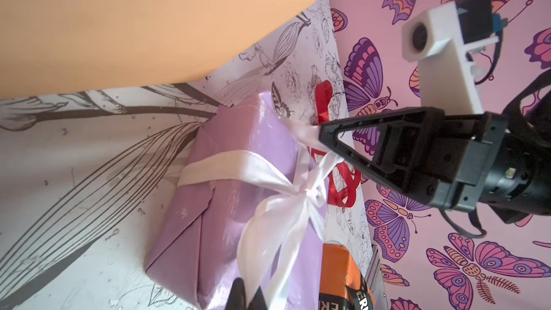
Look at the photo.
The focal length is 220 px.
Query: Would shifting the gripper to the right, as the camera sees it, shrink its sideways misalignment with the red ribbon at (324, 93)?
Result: yes
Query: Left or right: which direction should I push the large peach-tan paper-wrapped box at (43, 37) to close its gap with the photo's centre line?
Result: right
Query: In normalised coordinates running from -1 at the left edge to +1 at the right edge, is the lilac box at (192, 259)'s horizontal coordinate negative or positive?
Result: negative
